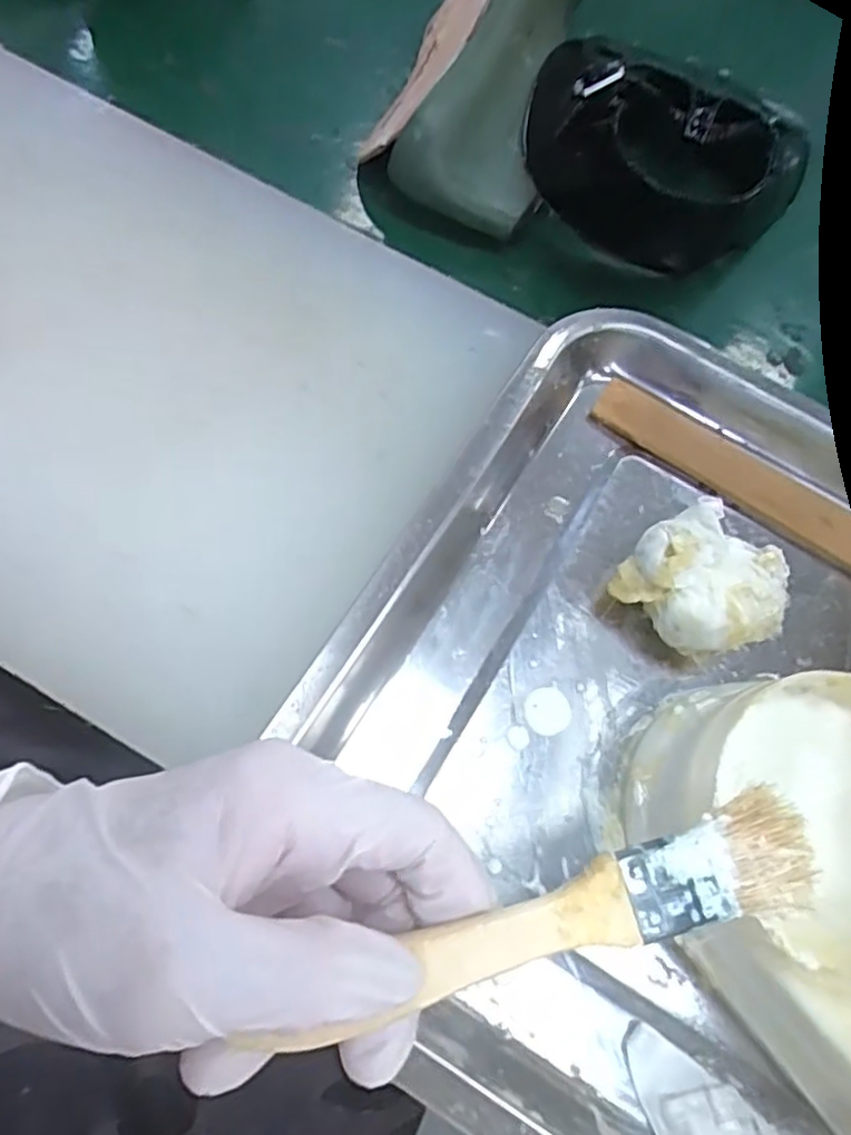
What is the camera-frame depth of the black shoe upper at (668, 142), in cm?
38.6
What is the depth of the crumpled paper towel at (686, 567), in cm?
26.4
